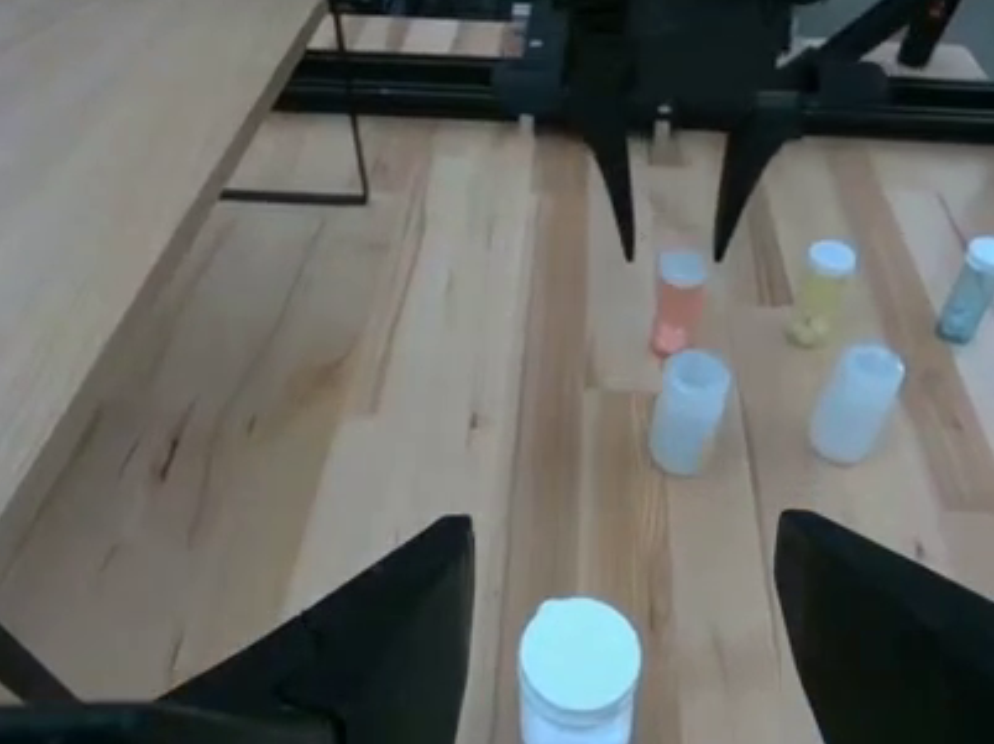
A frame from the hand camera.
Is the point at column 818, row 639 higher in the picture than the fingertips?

No

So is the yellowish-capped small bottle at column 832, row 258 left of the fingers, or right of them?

Right

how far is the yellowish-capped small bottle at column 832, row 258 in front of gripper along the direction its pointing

34.6 centimetres

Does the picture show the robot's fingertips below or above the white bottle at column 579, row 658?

Above

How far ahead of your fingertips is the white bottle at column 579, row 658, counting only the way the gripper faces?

11.7 centimetres

